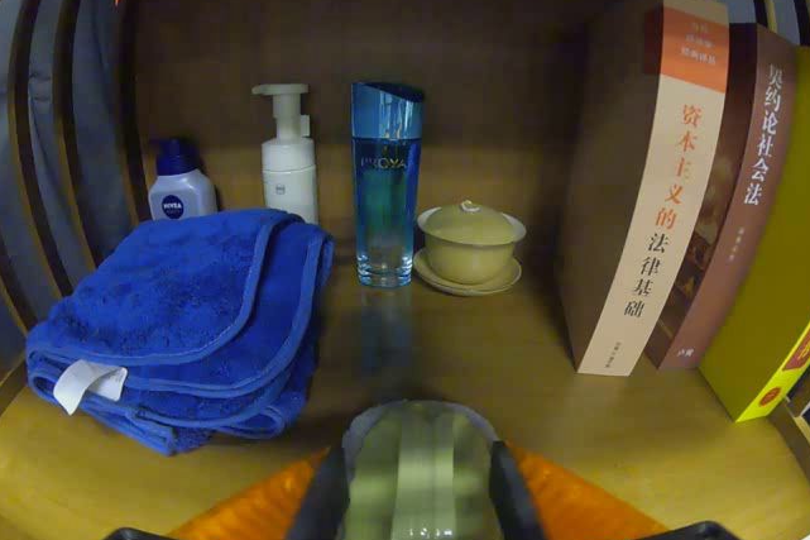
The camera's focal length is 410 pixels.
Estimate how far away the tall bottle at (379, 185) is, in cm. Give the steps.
Real span ~ 5.1 cm
Edge pixels: (355, 185), (417, 185)
Span in the image = 417 - 355 = 62 px
Depth = focal length * real span / span in the image = 410 * 5.1 / 62 = 33.7 cm
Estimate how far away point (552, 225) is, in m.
0.420
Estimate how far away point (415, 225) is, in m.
0.404
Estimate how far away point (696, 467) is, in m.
0.196
